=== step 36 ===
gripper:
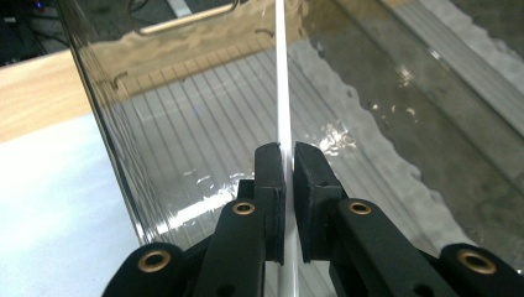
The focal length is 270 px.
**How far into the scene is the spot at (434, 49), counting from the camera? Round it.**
~26 centimeters

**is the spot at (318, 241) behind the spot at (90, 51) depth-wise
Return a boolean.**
false

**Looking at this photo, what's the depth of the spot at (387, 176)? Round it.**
~20 centimeters

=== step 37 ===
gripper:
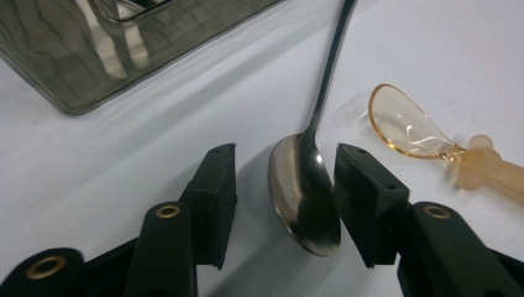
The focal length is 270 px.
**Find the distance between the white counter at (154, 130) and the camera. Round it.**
~12 centimeters

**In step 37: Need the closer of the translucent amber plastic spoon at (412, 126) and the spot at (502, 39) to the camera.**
the translucent amber plastic spoon at (412, 126)

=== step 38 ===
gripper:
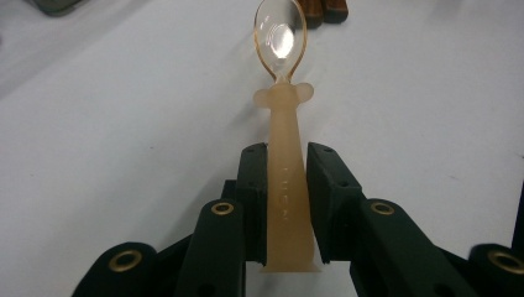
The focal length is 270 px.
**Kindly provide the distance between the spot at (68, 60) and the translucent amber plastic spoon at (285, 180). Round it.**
~14 centimeters

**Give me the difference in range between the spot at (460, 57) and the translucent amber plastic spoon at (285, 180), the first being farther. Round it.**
~8 centimeters

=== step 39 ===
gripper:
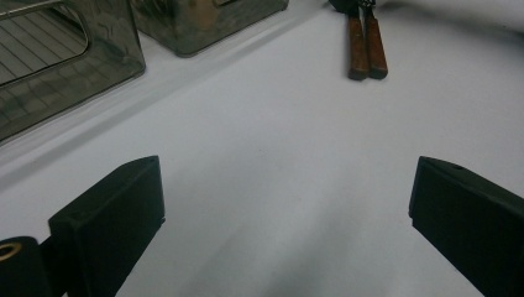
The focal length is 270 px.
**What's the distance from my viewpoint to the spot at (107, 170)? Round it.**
~15 centimeters

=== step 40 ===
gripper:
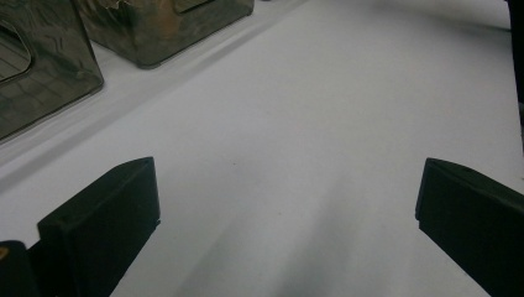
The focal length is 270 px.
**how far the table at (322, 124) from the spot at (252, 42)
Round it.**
~11 centimeters

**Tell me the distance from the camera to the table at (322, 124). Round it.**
~19 centimeters

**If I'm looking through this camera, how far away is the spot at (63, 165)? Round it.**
~15 centimeters

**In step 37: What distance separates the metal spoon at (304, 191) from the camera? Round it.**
~9 centimeters

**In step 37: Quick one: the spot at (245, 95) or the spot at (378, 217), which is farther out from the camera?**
the spot at (245, 95)

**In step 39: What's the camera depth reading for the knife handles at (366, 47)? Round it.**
~24 centimeters

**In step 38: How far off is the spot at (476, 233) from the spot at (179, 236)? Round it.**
~14 centimeters

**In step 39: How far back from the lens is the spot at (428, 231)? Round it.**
~8 centimeters

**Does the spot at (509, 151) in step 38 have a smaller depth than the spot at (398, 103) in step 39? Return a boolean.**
true

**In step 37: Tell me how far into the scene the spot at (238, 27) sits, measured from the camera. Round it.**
~15 centimeters

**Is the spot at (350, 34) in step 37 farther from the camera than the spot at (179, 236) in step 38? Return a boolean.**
true

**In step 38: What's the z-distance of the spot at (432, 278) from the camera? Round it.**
~5 centimeters

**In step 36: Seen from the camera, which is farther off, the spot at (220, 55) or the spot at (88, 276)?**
the spot at (220, 55)

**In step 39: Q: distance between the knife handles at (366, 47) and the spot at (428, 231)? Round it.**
~20 centimeters

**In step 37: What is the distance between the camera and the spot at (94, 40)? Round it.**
~10 centimeters

